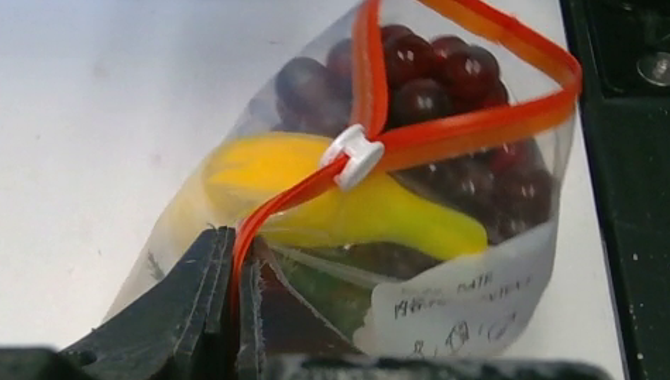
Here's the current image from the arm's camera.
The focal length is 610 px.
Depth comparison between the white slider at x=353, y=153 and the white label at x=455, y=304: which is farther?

white label

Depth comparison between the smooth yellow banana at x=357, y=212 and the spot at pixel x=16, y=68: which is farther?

spot at pixel x=16, y=68

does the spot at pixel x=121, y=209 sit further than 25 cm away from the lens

yes

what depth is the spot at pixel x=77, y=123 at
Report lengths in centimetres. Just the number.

43.4

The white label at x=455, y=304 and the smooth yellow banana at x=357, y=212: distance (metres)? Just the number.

0.051

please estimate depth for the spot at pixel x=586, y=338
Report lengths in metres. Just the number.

0.346

